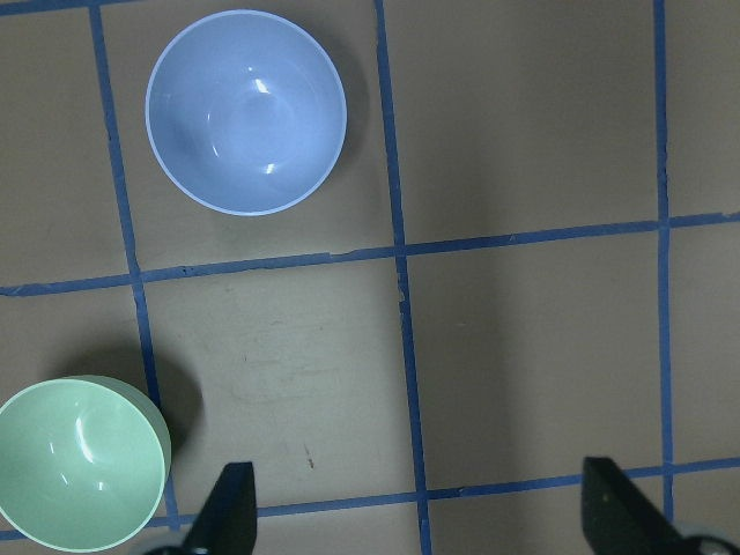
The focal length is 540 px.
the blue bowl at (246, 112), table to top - 2.4 inches
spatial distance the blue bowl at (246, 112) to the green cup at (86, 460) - 13.9 inches
